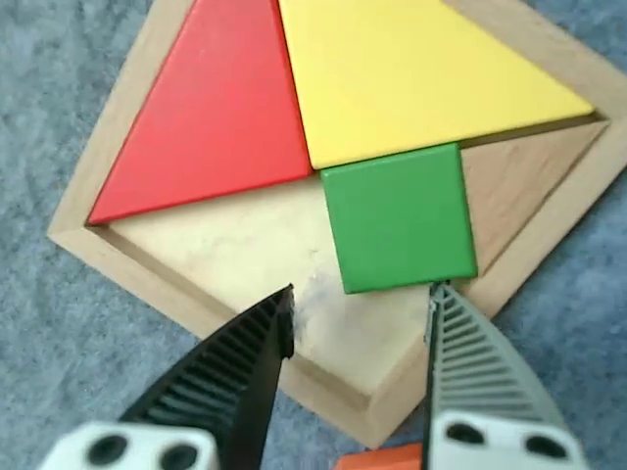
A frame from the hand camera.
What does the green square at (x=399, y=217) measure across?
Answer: 4.1 cm
